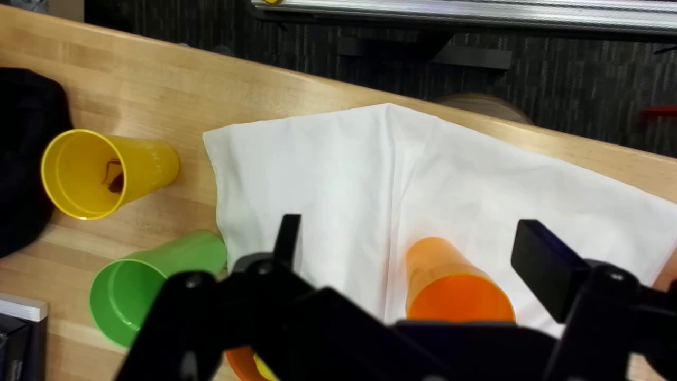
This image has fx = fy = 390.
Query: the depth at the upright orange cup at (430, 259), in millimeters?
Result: 383 millimeters
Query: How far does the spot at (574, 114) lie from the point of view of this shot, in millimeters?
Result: 1416 millimeters
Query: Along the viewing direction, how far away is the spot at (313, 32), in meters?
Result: 1.480 meters
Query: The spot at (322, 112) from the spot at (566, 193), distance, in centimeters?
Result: 29.3 centimeters
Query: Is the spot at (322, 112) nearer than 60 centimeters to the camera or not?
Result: Yes
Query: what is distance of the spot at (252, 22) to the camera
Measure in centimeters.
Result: 150.3 centimeters
